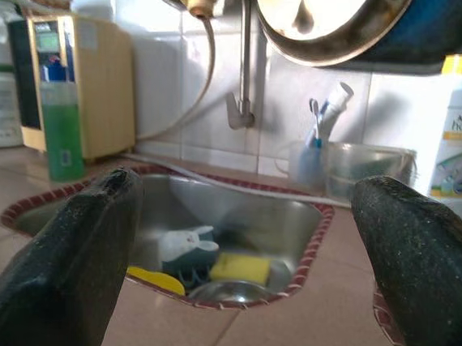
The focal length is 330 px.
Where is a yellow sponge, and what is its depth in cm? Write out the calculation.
Position in the image: (232, 266)
Edge pixels: (214, 265), (269, 271)
Apparent size = √((269 − 214)² + (271 − 265)²) = 55 px
Physical size ≈ 9.8 cm
Depth = focal length × physical size ÷ apparent size = 330 × 9.8 ÷ 55 = 58.8 cm
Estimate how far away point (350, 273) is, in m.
0.34
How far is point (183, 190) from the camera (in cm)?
67.0
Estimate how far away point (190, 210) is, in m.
0.67
